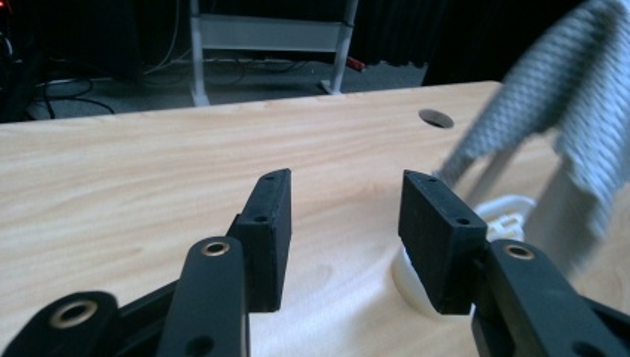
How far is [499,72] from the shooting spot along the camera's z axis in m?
1.347

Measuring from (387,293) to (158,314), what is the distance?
190 mm

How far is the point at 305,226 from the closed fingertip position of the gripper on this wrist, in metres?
0.150

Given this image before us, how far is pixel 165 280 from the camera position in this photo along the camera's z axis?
20.6 cm

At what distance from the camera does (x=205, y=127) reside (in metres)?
0.337

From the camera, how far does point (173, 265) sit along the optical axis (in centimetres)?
21.5

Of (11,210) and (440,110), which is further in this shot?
(440,110)

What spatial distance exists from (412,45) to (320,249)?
8.192ft

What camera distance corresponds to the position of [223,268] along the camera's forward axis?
6.4 centimetres

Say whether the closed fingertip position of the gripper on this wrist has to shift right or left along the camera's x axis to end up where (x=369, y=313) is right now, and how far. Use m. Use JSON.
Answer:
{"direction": "right", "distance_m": 0.026}

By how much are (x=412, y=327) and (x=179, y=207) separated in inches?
7.52

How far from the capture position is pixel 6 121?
1.071 metres

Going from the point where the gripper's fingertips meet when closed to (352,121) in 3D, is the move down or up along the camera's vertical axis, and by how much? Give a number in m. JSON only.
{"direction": "up", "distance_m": 0.078}

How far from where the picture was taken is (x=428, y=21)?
2317mm

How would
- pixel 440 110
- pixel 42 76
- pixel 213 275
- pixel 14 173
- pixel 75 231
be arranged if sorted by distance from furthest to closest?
pixel 42 76 > pixel 440 110 > pixel 14 173 > pixel 75 231 > pixel 213 275

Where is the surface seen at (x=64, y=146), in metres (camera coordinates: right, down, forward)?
(-0.220, -0.028, 0.281)

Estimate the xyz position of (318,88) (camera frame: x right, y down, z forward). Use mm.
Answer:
(20, -528, 1887)

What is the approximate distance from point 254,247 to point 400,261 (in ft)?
0.572

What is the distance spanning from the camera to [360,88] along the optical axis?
6.652 feet

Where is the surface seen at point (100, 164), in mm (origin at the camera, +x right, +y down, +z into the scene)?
(-183, -12, 272)

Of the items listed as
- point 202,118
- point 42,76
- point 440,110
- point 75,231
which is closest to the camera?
point 75,231

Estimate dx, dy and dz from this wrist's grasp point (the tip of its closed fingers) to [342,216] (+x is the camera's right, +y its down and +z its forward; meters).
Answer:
(0.013, 0.024, 0.161)

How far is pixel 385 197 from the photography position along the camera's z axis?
11.92 inches

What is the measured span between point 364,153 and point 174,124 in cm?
20.2

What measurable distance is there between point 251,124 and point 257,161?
0.214 feet

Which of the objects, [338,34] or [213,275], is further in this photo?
[338,34]

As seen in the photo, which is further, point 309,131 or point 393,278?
point 309,131
